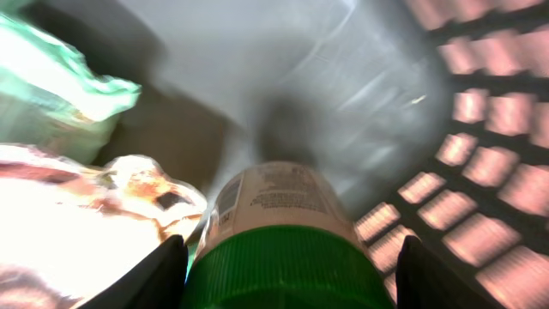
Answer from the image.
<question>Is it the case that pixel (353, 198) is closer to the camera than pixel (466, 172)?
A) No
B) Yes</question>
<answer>A</answer>
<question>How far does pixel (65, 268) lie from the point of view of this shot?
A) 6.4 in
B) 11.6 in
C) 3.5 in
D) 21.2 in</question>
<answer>A</answer>
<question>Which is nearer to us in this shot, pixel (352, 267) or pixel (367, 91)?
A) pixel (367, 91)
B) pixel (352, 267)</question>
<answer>B</answer>
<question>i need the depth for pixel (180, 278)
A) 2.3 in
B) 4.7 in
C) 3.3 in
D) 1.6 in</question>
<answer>C</answer>
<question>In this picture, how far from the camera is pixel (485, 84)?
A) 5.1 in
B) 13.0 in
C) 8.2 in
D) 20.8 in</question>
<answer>A</answer>
